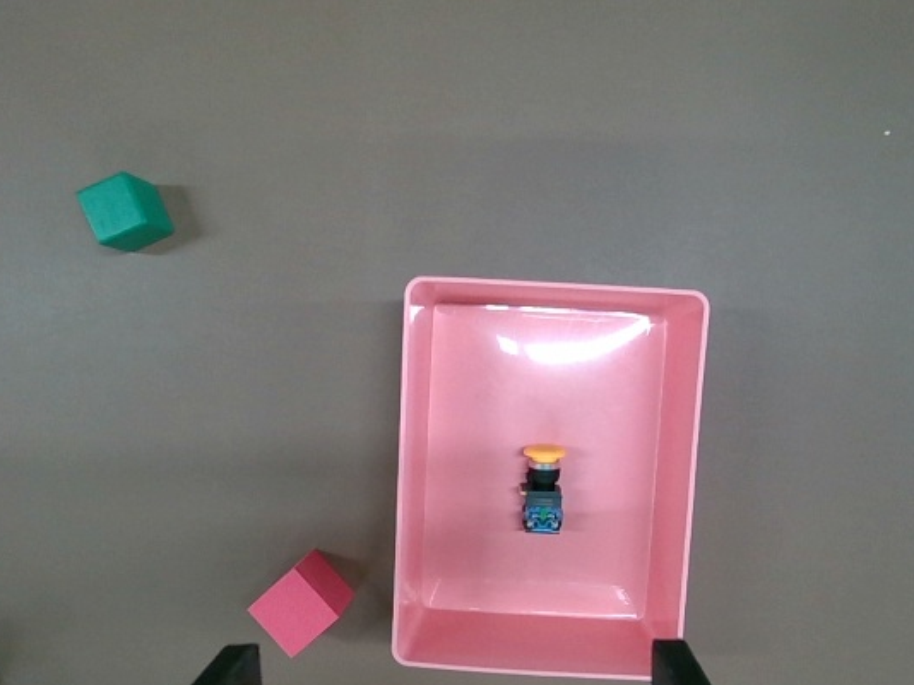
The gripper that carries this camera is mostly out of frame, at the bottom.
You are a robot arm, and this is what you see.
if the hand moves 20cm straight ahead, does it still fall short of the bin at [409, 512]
Yes.
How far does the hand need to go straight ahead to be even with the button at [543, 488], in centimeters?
About 44cm.
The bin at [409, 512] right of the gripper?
No.
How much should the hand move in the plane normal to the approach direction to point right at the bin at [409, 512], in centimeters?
Left: 6cm, then down: 8cm.
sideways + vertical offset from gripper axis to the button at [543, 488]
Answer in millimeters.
Right: 54mm, then down: 61mm.
